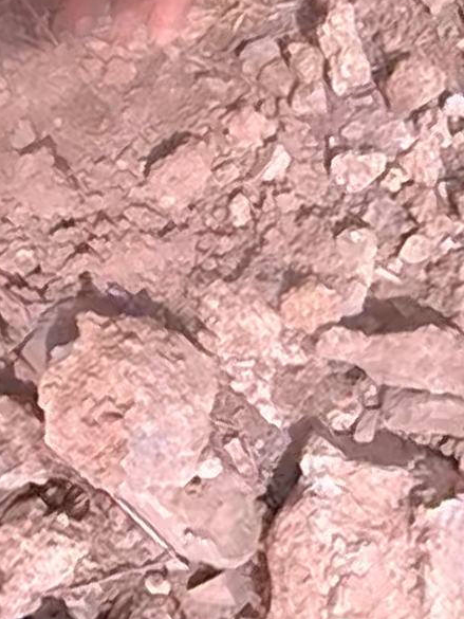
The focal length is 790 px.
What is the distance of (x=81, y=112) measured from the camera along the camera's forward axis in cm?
48.4

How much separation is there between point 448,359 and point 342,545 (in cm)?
11.0

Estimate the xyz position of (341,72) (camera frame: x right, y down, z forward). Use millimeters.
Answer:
(64, -137, 448)

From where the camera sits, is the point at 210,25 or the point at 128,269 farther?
the point at 210,25

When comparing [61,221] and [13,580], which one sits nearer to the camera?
[13,580]

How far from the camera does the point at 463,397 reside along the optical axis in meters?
0.427

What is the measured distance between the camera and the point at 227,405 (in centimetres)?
44.4

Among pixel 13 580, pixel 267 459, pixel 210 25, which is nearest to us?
pixel 13 580

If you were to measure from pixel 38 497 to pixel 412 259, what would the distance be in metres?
0.242

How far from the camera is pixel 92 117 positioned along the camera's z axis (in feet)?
1.594

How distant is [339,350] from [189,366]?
80 millimetres

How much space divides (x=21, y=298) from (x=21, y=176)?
7.2 centimetres

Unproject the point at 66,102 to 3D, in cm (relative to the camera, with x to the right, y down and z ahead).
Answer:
(-10.4, -13.0, 48.2)

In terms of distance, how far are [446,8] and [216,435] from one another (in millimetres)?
296

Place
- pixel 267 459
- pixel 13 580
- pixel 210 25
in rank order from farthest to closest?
pixel 210 25, pixel 267 459, pixel 13 580

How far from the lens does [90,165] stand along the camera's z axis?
47.0 centimetres

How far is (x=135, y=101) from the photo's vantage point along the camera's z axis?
48.5 cm

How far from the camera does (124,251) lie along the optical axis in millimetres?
443

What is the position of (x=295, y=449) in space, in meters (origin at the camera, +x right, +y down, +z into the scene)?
(0.035, 0.076, 0.448)

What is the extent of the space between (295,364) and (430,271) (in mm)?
95

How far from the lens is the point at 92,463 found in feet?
1.308

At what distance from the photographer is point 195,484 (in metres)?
0.436

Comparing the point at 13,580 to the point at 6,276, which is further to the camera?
the point at 6,276
